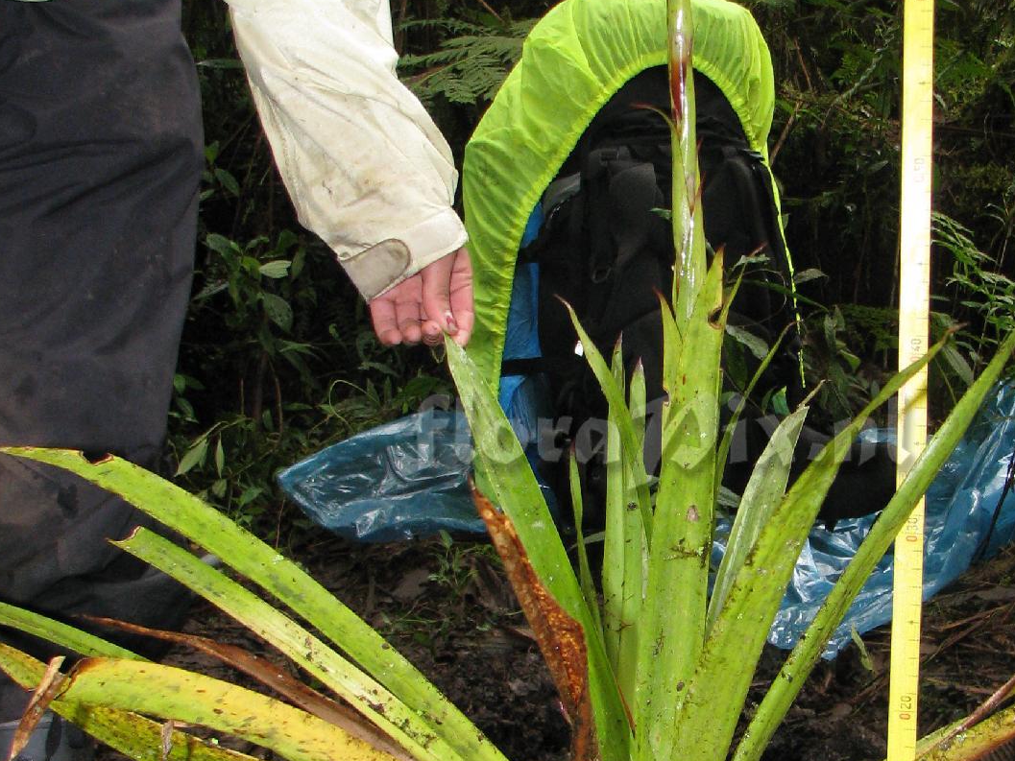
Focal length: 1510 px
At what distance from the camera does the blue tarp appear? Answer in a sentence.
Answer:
It's roughly 4.9 feet from the lens.
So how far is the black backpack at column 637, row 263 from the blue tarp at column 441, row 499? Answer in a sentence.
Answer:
It comes to 1.1 feet.
